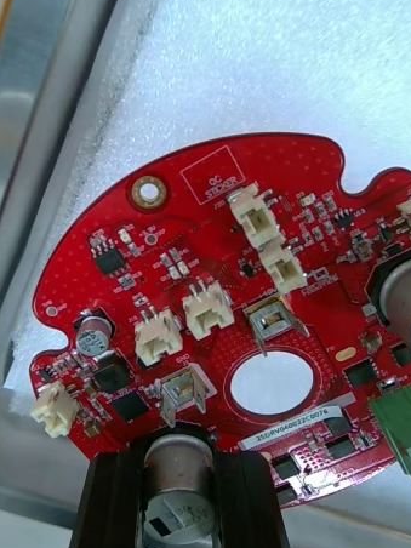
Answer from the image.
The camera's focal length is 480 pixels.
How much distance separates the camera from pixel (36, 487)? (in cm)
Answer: 15.2 cm
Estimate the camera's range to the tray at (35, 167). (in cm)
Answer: 11.3 cm
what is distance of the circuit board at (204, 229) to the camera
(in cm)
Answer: 10.2 cm
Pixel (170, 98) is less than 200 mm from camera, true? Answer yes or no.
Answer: yes
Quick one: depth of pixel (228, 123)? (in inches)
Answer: 4.9 in
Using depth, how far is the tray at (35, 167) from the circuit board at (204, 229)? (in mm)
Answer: 46 mm
